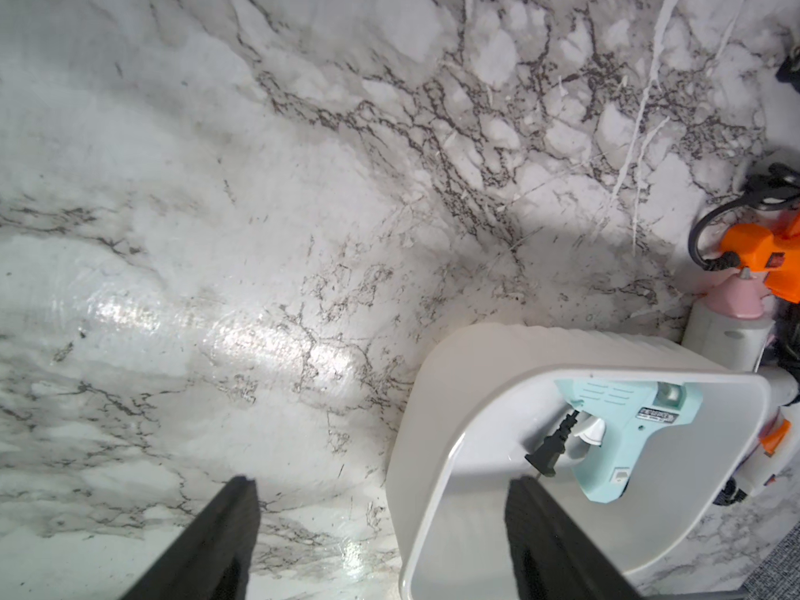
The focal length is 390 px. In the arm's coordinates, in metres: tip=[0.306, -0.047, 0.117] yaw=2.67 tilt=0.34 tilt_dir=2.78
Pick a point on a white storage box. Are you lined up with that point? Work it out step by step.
White storage box: pixel (485, 404)
Where the gripper would land: (303, 294)
Offset right in the picture ≈ 0.064 m
Offset up in the picture ≈ -0.028 m
Picture right, in the arm's axes = (cos(yaw), sin(yaw)) = (cos(2.67), sin(2.67)) = (-0.891, 0.454)
Picture up, in the arm's axes = (-sin(yaw), cos(yaw)) = (-0.454, -0.891)
Move = offset right × picture right + offset up × picture up = 0.064 × (-0.891, 0.454) + (-0.028) × (-0.454, -0.891) = (-0.044, 0.054) m
New position = tip + move = (0.306, -0.047) + (-0.044, 0.054) = (0.262, 0.007) m
Length of the move = √((-0.044)² + 0.054²) = 0.070 m
Lined up (within 0.02 m)? 0.070 ≥ 0.02, so no
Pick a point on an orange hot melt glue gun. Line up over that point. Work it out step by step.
Orange hot melt glue gun: pixel (796, 251)
Where the gripper would land: (303, 294)
Offset right in the picture ≈ 0.336 m
Offset up in the picture ≈ -0.012 m (measured in the arm's xy plane; from this camera angle, the point appears above the landing spot)
Picture right, in the arm's axes = (cos(yaw), sin(yaw)) = (cos(2.67), sin(2.67)) = (-0.891, 0.454)
Picture up, in the arm's axes = (-sin(yaw), cos(yaw)) = (-0.454, -0.891)
Move = offset right × picture right + offset up × picture up = 0.336 × (-0.891, 0.454) + (-0.012) × (-0.454, -0.891) = (-0.294, 0.163) m
New position = tip + move = (0.306, -0.047) + (-0.294, 0.163) = (0.012, 0.116) m
Length of the move = √((-0.294)² + 0.163²) = 0.336 m
Lined up before the move (within 0.02 m)? 0.336 ≥ 0.02, so no
